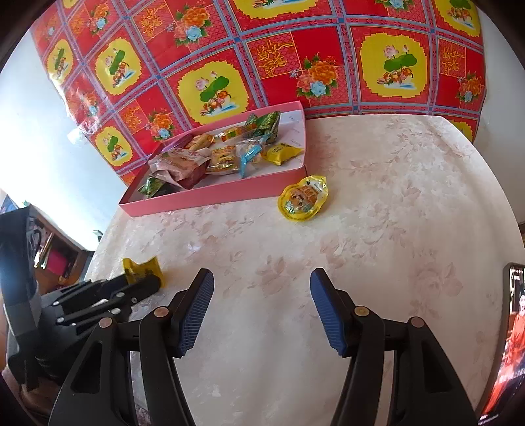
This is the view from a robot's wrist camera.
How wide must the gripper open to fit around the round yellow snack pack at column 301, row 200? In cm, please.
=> 5 centimetres.
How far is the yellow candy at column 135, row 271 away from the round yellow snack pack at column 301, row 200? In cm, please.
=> 17 centimetres.
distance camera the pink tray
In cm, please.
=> 19 centimetres.
